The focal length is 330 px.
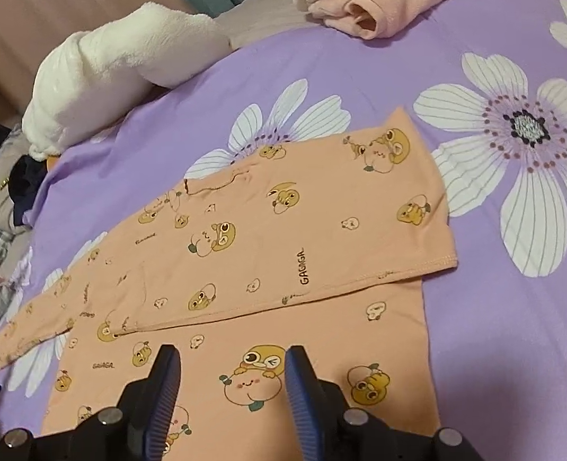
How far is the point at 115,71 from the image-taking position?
0.429m

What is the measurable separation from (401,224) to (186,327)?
0.579 feet

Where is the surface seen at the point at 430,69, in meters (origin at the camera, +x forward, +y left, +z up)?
(0.303, -0.166, 0.180)

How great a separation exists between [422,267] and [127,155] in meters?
0.510

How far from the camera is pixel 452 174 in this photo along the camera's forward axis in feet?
0.736

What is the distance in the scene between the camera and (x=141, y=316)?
265 mm

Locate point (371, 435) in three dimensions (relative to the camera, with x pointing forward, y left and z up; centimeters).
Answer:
(6.8, -2.4, -5.0)

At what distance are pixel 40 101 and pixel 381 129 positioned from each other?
0.580 metres

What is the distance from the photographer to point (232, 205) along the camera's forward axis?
0.317 m

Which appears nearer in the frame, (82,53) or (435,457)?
(435,457)

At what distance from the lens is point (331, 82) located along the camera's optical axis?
0.368 metres

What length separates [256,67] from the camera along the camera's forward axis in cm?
44.4

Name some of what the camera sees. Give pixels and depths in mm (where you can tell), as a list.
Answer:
- folded pink garment (382, 6)
- purple flowered bedspread (551, 350)
- peach shirt (286, 266): 234 mm

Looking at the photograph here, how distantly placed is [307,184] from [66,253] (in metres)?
0.426

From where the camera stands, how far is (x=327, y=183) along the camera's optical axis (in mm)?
277

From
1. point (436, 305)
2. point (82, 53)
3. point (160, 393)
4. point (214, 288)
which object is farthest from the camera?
point (82, 53)

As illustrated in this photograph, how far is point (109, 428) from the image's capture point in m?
0.061
